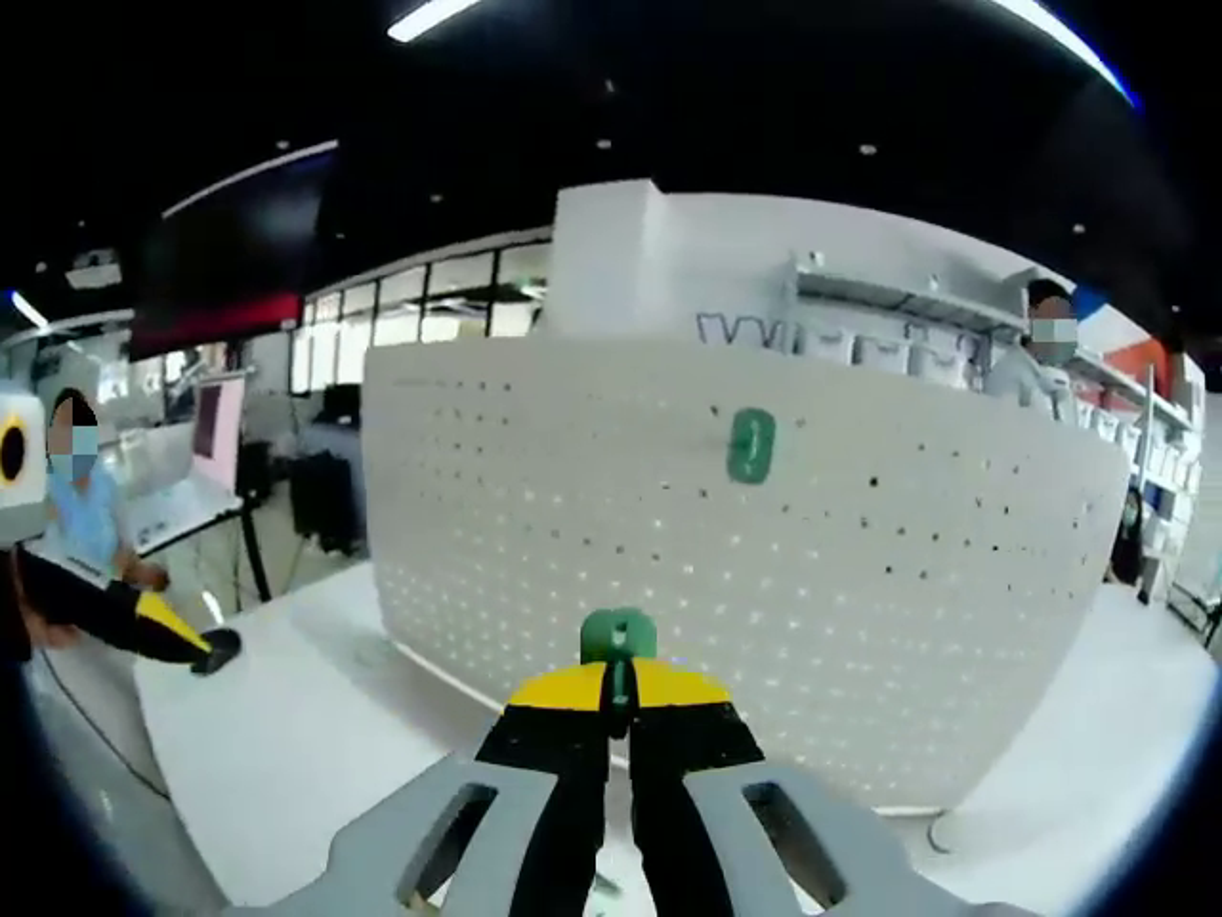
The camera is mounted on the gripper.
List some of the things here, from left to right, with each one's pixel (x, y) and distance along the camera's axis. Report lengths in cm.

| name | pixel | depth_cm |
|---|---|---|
| black chair | [321, 499] | 209.6 |
| white pegboard | [886, 575] | 20.6 |
| white shelf | [934, 306] | 164.6 |

